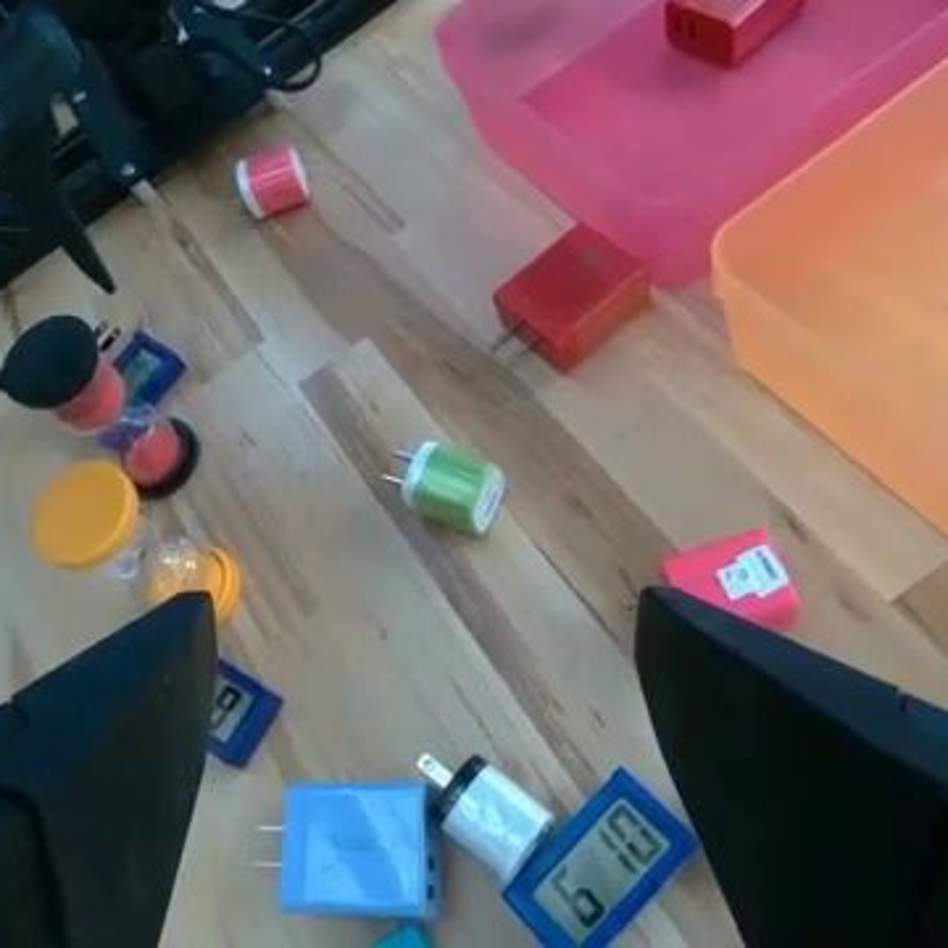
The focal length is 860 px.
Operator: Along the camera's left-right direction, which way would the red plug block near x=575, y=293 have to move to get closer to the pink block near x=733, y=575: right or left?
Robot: right
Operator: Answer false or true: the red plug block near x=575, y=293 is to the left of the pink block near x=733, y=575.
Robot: true
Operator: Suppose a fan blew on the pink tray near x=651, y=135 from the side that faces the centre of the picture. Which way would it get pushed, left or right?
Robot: right
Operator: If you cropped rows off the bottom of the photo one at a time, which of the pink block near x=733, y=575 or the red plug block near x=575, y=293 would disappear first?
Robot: the pink block
